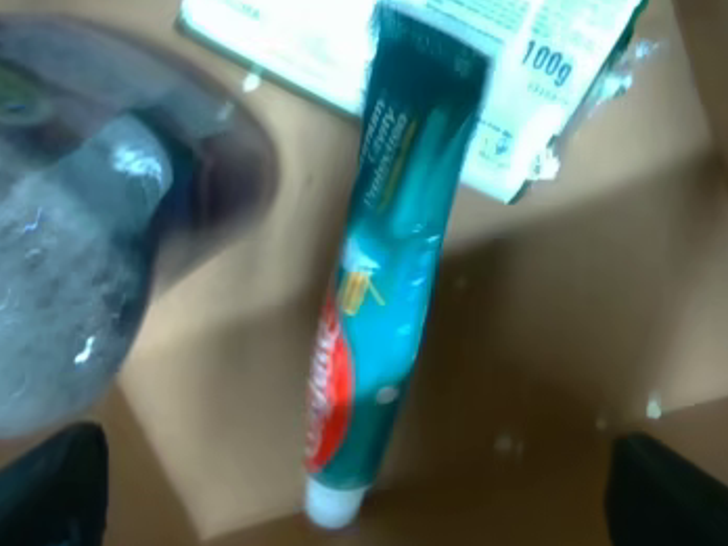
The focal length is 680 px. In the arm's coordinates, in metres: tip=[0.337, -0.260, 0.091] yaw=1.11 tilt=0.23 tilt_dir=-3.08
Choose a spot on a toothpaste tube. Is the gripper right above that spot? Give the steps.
Toothpaste tube: at (427, 70)
Going straight down, the gripper lands at: (385, 315)
Error right in the picture ≈ 0.008 m
Error up in the picture ≈ 0.051 m
Picture right, in the arm's axes = (cos(yaw), sin(yaw)) = (cos(1.11), sin(1.11)) = (0.445, 0.896)
Picture up, in the arm's axes = (-sin(yaw), cos(yaw)) = (-0.896, 0.445)
Move = error right × picture right + error up × picture up = 0.008 × (0.445, 0.896) + 0.051 × (-0.896, 0.445) = (-0.042, 0.030) m
Goal = tip + move = (0.337, -0.260) + (-0.042, 0.030) = (0.295, -0.230) m
Distance to move = √((-0.042)² + 0.030²) = 0.052 m
Lined up (within 0.02 m)? 0.052 ≥ 0.02, so no
